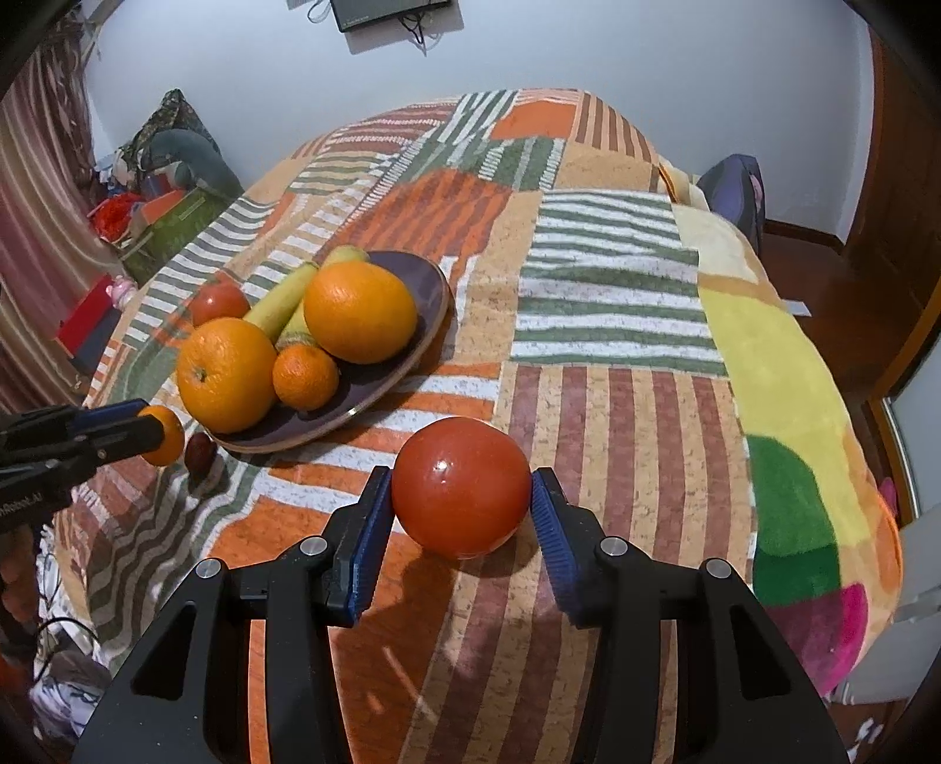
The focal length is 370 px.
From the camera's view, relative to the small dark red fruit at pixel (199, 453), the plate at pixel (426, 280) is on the right.
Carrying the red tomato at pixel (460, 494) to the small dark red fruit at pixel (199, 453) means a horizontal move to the left in the frame.
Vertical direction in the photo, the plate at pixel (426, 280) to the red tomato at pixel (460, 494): down.
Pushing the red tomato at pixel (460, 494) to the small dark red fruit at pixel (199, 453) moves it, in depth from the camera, farther
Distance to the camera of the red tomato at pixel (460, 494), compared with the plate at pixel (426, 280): closer.
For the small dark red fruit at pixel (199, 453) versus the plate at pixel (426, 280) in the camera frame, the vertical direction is down.
